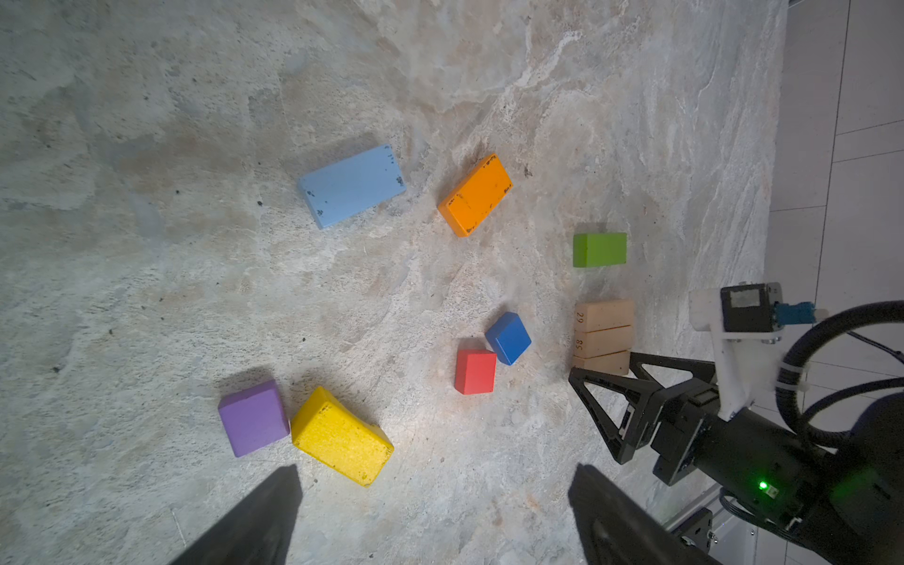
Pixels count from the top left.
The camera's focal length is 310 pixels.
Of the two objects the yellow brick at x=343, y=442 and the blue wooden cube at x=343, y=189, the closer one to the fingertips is the yellow brick.
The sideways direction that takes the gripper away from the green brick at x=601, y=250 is left.
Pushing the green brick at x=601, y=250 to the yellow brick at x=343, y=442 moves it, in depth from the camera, closer
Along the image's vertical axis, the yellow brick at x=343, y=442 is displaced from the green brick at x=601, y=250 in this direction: down.
